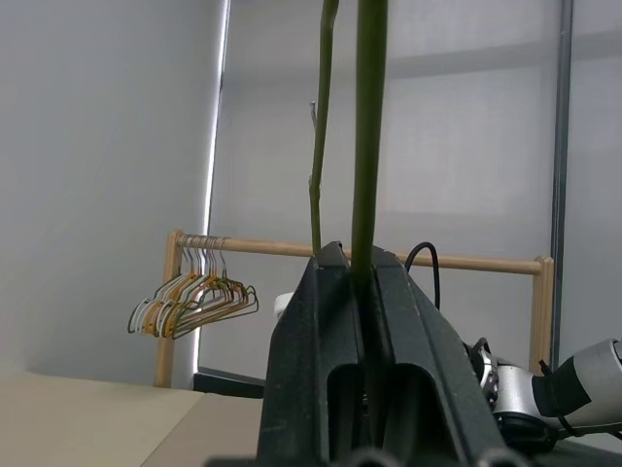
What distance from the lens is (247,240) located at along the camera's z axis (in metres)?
0.836

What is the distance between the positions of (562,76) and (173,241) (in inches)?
54.43

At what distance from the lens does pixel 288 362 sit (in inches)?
2.49

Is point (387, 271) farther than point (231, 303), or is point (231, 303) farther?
point (231, 303)

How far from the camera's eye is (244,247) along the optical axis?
0.833 metres

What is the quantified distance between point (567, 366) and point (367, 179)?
382 millimetres

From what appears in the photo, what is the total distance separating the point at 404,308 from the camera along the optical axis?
0.068 metres

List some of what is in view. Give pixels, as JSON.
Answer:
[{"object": "wire", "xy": [370, 147]}]

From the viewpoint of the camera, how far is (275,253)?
0.820 metres

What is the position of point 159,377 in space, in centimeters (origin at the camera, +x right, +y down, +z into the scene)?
(-31.5, 29.8, 79.7)

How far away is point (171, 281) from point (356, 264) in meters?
0.790

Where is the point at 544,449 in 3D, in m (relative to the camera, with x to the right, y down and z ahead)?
(0.213, 0.193, 0.340)

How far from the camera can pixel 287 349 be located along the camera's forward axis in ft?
0.213

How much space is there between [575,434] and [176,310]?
0.620 m

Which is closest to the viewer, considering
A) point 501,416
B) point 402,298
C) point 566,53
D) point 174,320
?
point 402,298

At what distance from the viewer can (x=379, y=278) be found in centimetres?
7.4

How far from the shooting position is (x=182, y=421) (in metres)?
0.631

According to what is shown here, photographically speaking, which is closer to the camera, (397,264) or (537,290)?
(397,264)
